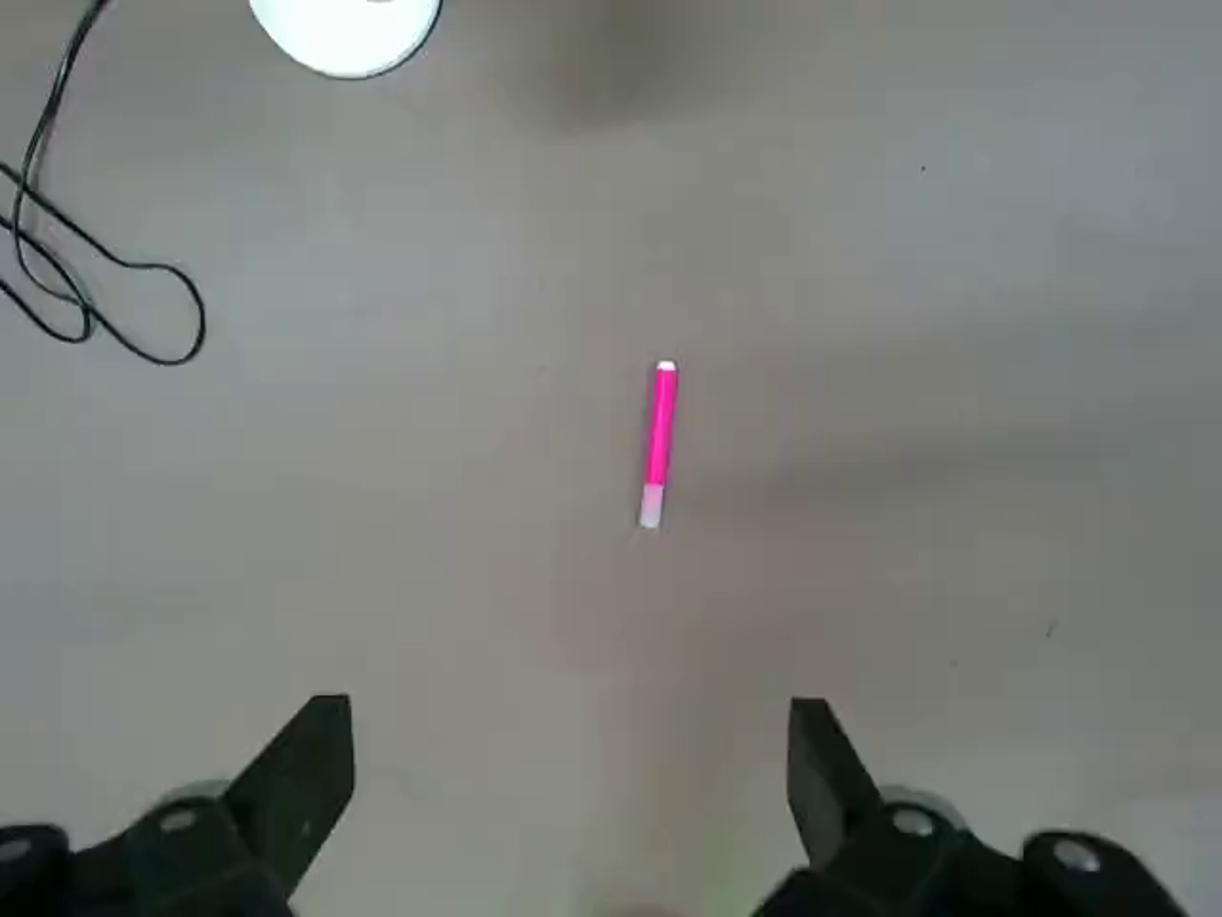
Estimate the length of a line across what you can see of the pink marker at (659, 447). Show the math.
Real size ≈ 13.1 cm
Edge pixels: (650, 528), (669, 361)
Size in pixels = √((669 − 650)² + (528 − 361)²) = 168 px
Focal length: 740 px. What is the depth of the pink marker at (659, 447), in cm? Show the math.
Depth = focal length × real size / size in pixels = 740 × 13.1 / 168 = 57.7 cm
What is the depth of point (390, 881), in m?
0.668
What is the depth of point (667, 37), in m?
0.530
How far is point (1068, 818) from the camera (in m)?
0.661
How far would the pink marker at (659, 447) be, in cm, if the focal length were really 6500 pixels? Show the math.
Depth = focal length × real size / size in pixels = 6500 × 13.1 / 168 = 506.8 cm
